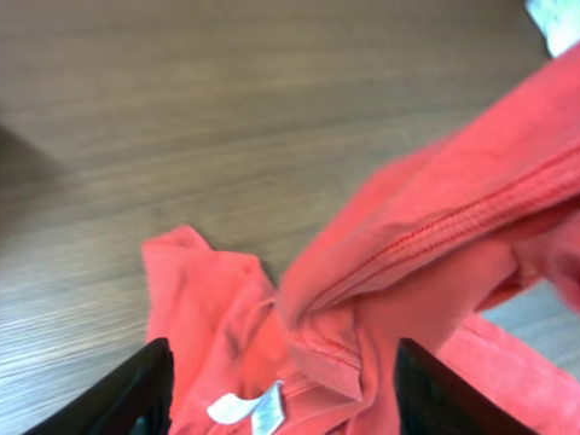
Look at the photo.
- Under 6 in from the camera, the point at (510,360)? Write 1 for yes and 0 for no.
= 0
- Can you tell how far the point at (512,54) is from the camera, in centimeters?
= 50.3
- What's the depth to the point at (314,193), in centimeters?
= 36.0
